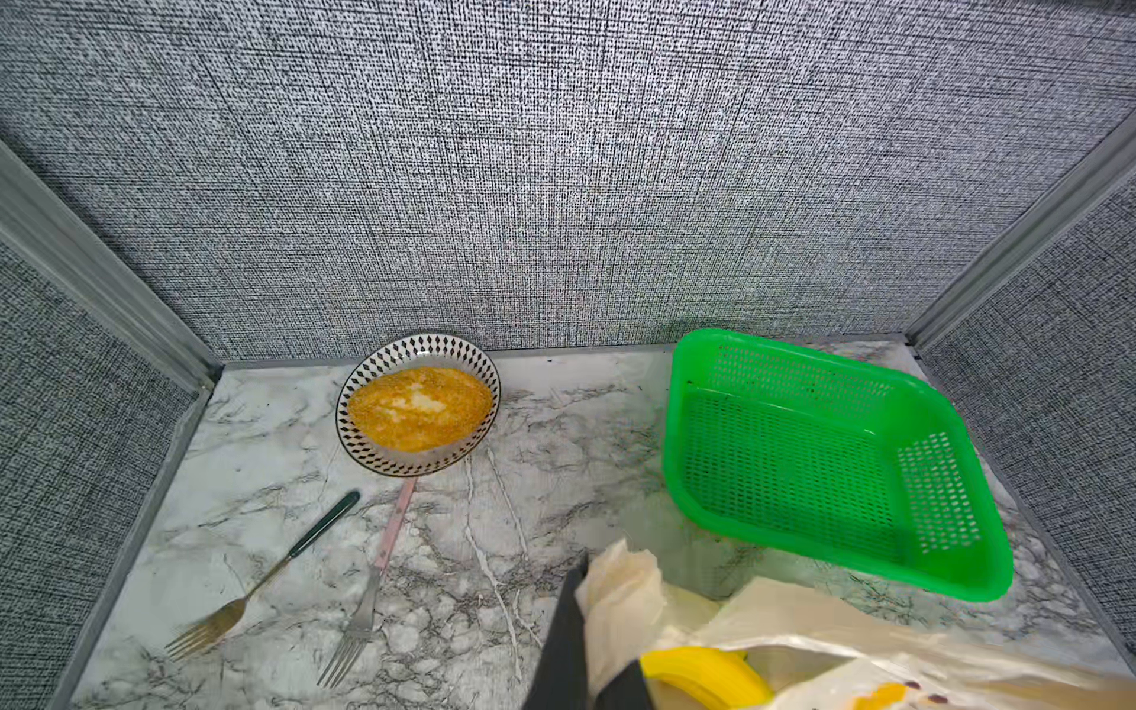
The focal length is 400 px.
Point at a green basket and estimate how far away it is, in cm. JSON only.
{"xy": [818, 452], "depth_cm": 56.1}
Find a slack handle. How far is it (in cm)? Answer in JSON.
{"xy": [349, 499], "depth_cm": 46.6}
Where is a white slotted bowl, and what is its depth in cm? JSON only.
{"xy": [420, 351], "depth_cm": 57.6}
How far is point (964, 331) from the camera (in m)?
0.677
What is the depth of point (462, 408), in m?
0.492
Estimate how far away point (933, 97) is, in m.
0.426
